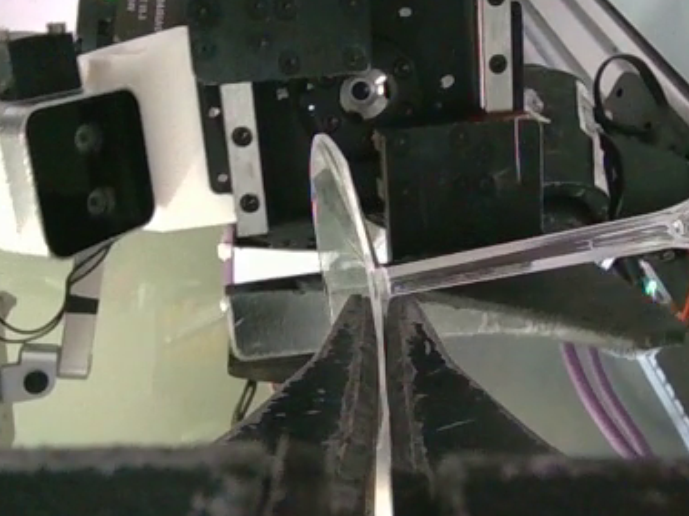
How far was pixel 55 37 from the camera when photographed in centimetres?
21.0

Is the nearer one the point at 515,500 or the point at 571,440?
the point at 515,500

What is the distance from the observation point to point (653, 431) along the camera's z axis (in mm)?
441

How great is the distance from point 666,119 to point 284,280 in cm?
31.9

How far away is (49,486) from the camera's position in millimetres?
34

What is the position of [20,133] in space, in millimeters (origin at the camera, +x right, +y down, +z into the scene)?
(-80, -31, 196)

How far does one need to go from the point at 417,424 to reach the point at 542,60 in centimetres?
55.7

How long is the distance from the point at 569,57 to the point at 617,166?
0.204 metres

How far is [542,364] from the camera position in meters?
0.550

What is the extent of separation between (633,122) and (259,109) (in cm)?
32.8

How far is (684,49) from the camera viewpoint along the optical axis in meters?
0.451

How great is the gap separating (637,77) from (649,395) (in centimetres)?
19.4

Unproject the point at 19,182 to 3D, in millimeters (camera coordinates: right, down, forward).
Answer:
(-82, -19, 202)

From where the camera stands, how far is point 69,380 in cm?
82.6

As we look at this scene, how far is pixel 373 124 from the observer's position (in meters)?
0.227

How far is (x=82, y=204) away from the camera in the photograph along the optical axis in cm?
21.3

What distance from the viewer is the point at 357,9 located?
0.676 ft

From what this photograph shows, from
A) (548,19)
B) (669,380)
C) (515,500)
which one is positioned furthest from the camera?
(548,19)

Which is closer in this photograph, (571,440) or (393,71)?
(393,71)

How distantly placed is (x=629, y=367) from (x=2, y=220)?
1.224 ft

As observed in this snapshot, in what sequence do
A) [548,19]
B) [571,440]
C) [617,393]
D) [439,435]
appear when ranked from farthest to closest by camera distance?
[548,19] → [571,440] → [617,393] → [439,435]

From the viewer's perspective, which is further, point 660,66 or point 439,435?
point 660,66

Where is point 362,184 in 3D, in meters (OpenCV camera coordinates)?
(0.006, -0.022, 0.233)
